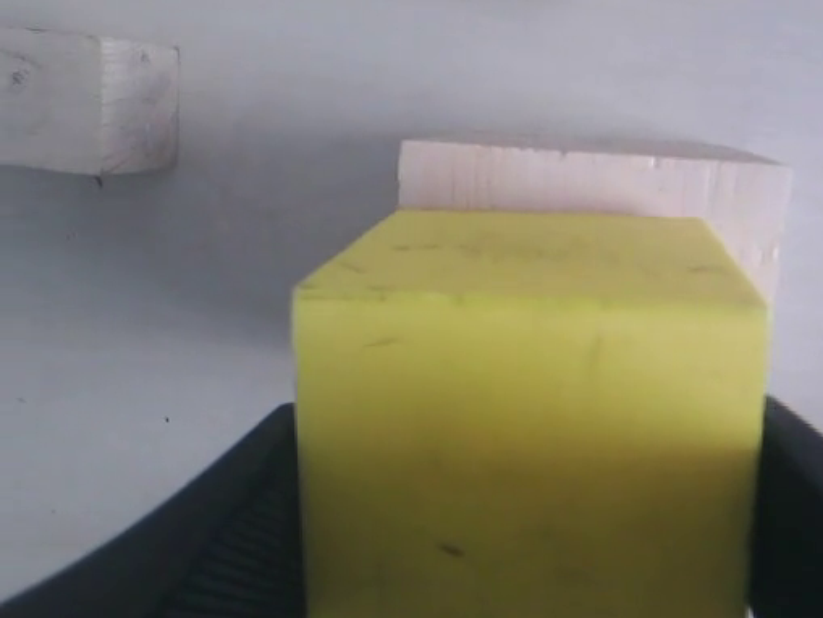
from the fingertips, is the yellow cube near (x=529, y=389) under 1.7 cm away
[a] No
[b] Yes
[a]
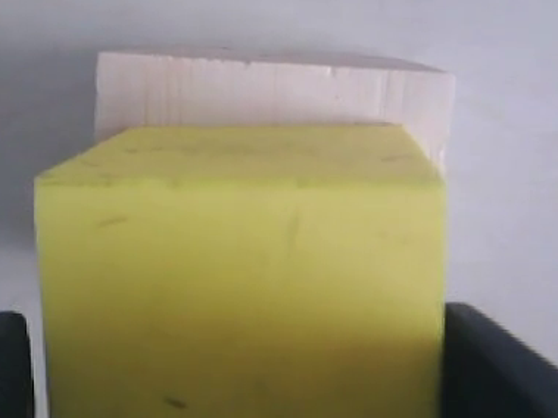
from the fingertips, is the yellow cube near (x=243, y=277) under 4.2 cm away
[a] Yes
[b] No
[a]
